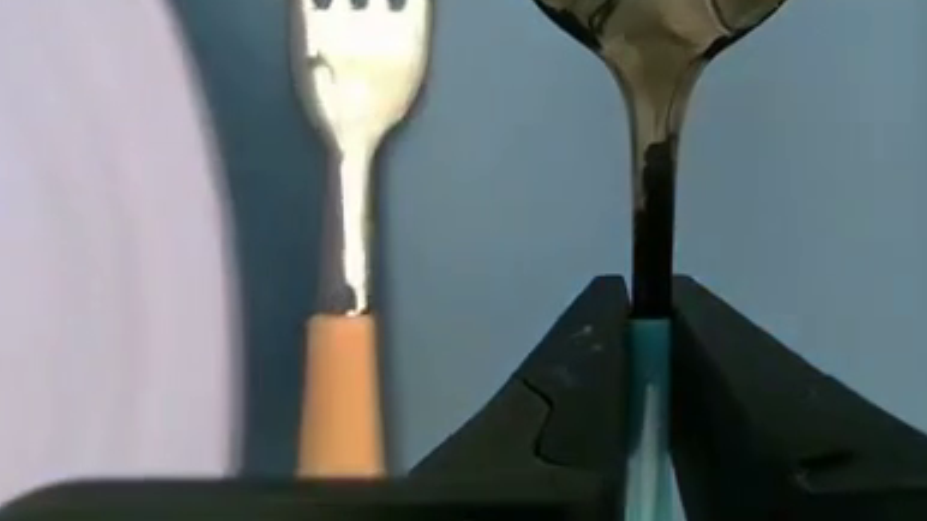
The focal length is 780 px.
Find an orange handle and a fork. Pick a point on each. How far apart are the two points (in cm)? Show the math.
Orange handle: at (339, 421), depth ~ 11.8 cm
Fork: at (361, 42), depth ~ 13.2 cm
Gap in the image plane ~ 6.0 cm
Depth gap = 13.2 - 11.8 = 1.4 cm
Straight-line distance = sqrt(gap in the image plane**2 + depth gap**2) = sqrt(6.0**2 + 1.4**2) = 6.2 cm
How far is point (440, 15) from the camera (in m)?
0.135
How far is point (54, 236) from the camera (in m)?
0.123
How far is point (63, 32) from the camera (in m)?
0.122
